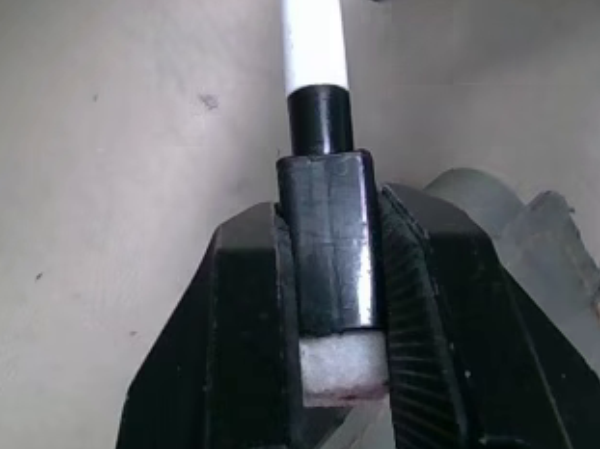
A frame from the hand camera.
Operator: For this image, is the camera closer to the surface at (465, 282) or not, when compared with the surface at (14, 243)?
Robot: Yes.
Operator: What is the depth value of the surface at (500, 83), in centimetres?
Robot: Roughly 19.6 cm from the viewpoint.
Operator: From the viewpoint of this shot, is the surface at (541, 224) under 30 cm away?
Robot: Yes.
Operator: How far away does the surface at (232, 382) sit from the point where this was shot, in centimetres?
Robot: About 6.6 cm.
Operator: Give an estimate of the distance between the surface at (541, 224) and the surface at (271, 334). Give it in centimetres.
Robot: It comes to 9.7 cm.
